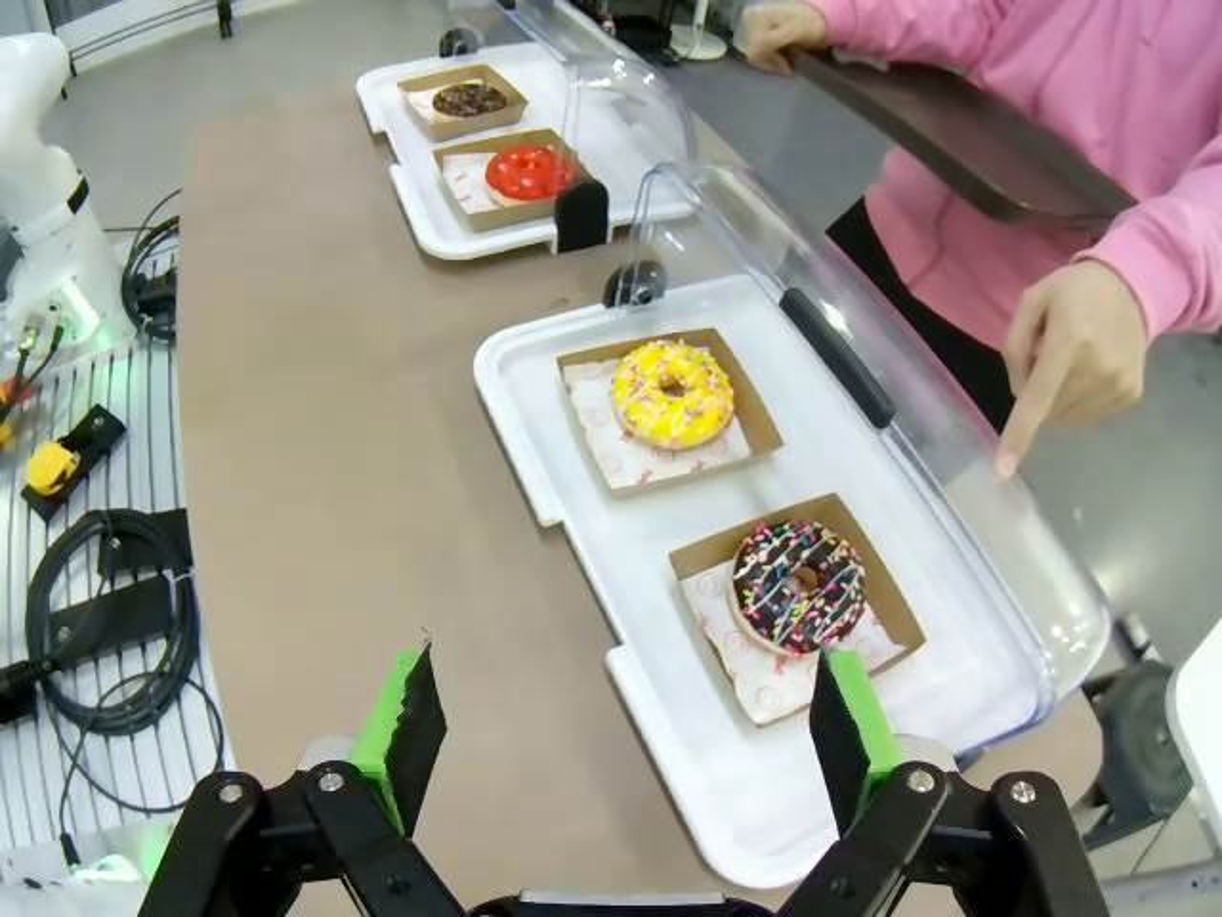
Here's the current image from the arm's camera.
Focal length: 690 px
Prompt: I'm about to grab the yellow donut seen at x=673, y=392. How wide is it in centimeters? A rough figure will do. Just the number.
Response: 9

Prompt: Guess how far the yellow donut seen at x=673, y=392 is from the lens. Report lengths in centimeters. A rough figure will do. Just the number.
Response: 53

